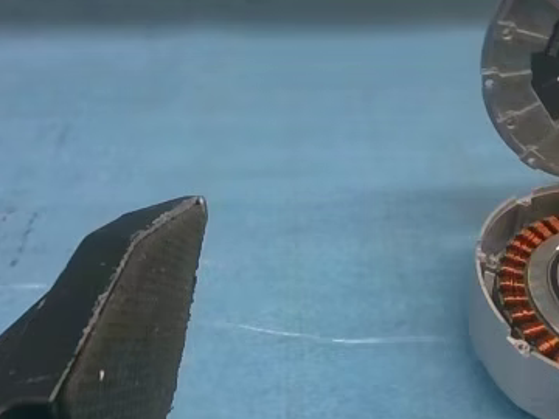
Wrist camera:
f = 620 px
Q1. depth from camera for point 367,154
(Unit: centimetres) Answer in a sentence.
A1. Relative to the camera, point 367,154 sits at a depth of 28.3 cm.

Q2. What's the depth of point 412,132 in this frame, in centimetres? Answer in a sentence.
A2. The distance from the camera to point 412,132 is 29.5 cm.

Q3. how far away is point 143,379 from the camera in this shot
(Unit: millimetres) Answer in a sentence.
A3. Seen from the camera, point 143,379 lies at a depth of 83 mm.

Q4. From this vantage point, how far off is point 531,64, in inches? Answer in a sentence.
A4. Point 531,64 appears at a camera distance of 7.7 in.

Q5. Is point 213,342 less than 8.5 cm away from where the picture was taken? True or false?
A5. False.

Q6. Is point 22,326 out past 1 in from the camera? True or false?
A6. True.

